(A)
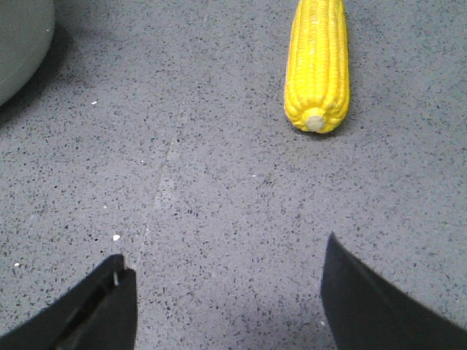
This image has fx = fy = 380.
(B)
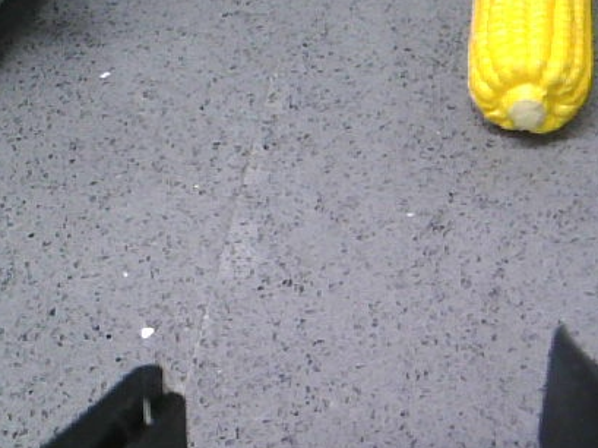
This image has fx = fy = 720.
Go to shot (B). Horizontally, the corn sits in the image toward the right.
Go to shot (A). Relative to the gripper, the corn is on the right.
